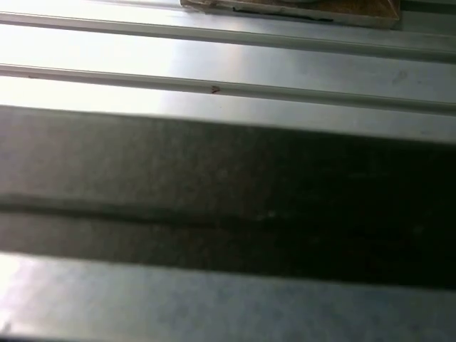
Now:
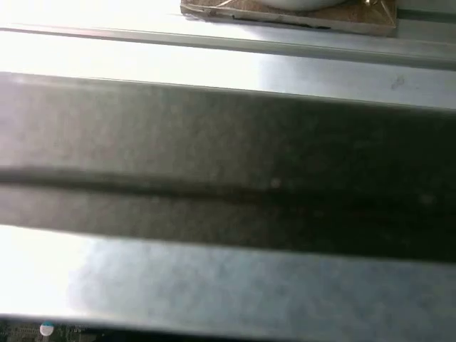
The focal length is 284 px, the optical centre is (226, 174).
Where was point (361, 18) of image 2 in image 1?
[364, 10]
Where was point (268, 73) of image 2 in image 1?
[268, 67]
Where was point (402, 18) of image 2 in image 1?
[405, 9]
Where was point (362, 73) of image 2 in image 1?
[363, 66]
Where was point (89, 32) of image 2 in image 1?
[87, 24]
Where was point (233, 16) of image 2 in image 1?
[233, 8]
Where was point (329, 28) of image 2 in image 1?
[332, 20]
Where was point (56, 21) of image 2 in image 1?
[53, 12]
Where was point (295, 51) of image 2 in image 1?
[296, 44]
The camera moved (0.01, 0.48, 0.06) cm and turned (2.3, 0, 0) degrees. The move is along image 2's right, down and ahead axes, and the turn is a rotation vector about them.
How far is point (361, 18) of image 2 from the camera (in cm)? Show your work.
Same point in image 1: (364, 10)
Lens distortion: small
Without the rotation = (364, 10) rotated by (-2.3, 0, 0) degrees = (361, 25)
Parallax in y = 25 - 18 = 7 px, too small to triangulate
Depth by eye: about 20.4 cm
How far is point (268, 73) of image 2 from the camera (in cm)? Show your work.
Same point in image 1: (268, 67)
Lens distortion: small
Without the rotation = (268, 67) rotated by (-2.3, 0, 0) degrees = (267, 80)
Parallax in y = 80 - 73 = 7 px, too small to triangulate
Depth by eye: about 20.7 cm
